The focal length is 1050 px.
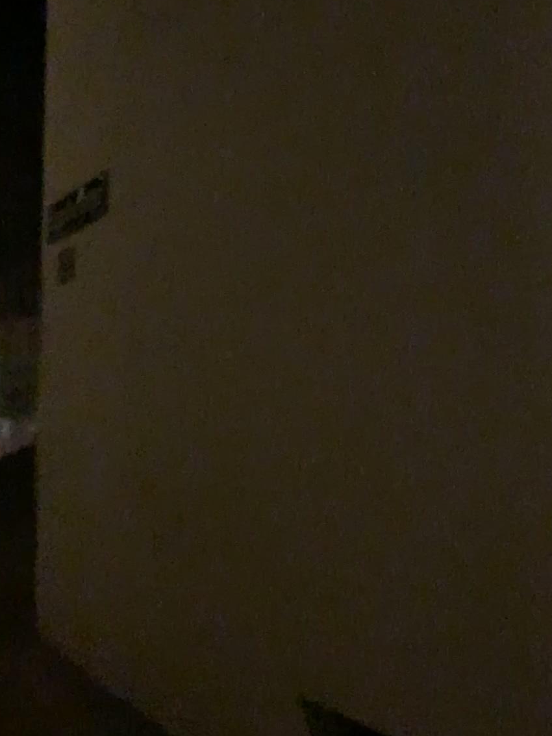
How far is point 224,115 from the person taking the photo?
3969 millimetres

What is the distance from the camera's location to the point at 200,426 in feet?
13.2

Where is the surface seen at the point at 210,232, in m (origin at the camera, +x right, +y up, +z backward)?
(-0.25, 0.52, -4.03)

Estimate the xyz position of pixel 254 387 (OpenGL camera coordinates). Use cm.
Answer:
(-8, -7, -365)

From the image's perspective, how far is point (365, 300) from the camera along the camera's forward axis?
3.07 m

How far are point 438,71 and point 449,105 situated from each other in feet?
0.36

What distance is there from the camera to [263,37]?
3.71 metres

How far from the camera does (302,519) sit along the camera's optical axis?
3.34 meters

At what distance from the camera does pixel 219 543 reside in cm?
383

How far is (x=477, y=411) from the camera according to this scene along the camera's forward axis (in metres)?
2.61

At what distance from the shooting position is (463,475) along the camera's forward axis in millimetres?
2650

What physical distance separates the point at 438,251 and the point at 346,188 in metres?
0.52

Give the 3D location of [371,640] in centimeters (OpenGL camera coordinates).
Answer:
(27, -78, -299)

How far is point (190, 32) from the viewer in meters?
4.28
